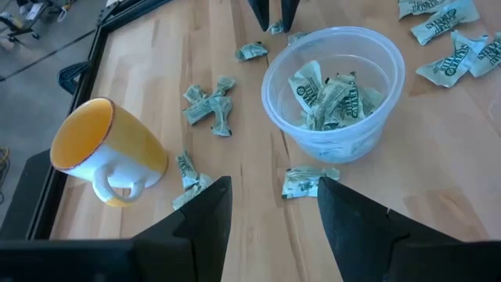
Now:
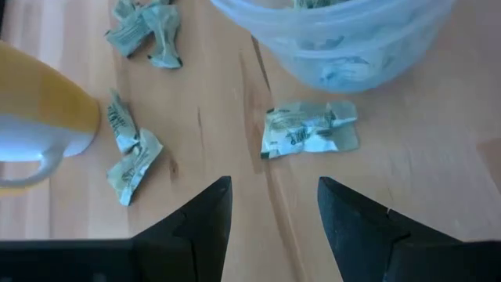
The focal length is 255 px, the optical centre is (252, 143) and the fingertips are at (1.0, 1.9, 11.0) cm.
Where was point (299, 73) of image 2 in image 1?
[307, 149]
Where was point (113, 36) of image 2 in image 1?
[188, 112]
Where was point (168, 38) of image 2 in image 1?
[224, 117]
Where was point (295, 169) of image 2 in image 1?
[302, 207]
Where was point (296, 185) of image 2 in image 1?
[302, 216]
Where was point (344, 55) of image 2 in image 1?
[332, 146]
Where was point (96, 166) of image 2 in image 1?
[162, 196]
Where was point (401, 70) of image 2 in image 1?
[364, 153]
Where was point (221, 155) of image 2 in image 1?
[255, 194]
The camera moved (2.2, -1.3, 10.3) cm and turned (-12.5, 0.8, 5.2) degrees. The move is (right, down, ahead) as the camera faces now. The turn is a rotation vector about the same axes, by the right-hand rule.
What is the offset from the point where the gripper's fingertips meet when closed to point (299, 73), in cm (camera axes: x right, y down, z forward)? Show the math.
In image 1: (307, 149)
Lens distortion: small, but the shift is too small to rely on once the turn is undone
Depth: about 14.4 cm
Right of the camera = (x - centre x) * depth / focal length = (299 - 252) * 14.4 / 255 = 2.7 cm
Down from the camera = (y - centre y) * depth / focal length = (73 - 143) * 14.4 / 255 = -4.0 cm
Offset = (right, down, depth) - fingertips = (2.7, -4.0, 14.4) - (1.0, 1.9, 11.0) = (1.7, -5.9, 3.4) cm
Between the fingers? no
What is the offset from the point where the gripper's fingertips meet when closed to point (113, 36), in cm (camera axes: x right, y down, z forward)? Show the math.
In image 1: (188, 112)
Lens distortion: small
With the camera's turn undone = (188, 112) rotated by (12.5, -0.8, -5.2) degrees = (176, 59)
Shift in x = 176 - 113 = 63 px
Pixels from centre = 176 - 252 = -76 px
Depth = (focal length * move right - pixels from centre * move ahead) / shift = (255 * 2.2 - (-76) * 10.3) / 63 = (561 - (-782.8)) / 63 = 1343.8 / 63 = 21.3 cm
Right of the camera: about -11.8 cm
Down from the camera: about -9.1 cm
Offset = (right, down, depth) - fingertips = (-11.8, -9.1, 21.3) - (1.0, 1.9, 11.0) = (-12.8, -11.0, 10.3) cm
Between the fingers? no
